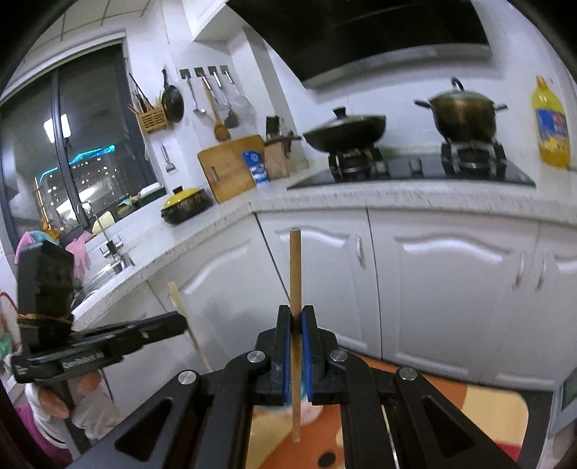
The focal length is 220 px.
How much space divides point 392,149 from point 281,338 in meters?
1.050

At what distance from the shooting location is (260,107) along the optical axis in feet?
3.370

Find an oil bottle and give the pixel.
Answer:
(550,126)

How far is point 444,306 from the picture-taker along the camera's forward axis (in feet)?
1.652

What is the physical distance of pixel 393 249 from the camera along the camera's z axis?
21.20 inches

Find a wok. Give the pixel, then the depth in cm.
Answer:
(346, 134), 62.8 cm

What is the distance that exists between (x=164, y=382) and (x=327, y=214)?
803mm

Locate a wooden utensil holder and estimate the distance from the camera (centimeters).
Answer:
[153, 119], 85.4 centimeters

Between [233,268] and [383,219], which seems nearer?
[383,219]

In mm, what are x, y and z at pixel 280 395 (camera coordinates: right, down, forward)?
(-4, 48, 67)

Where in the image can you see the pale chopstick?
(177, 296)

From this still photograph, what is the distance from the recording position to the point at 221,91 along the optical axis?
0.904 meters

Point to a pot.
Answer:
(462, 112)

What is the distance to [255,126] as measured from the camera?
3.658ft

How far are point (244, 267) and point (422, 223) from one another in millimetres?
631

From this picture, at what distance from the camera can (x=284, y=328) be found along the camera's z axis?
0.097 metres

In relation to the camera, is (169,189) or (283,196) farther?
(169,189)

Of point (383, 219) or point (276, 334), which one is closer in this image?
point (276, 334)

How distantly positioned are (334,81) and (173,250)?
1035 millimetres

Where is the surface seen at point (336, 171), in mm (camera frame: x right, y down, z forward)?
(170, -310, 767)

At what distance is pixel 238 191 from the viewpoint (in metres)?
1.064

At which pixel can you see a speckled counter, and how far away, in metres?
[397,198], 0.437 metres

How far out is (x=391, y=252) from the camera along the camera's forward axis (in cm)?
54.9
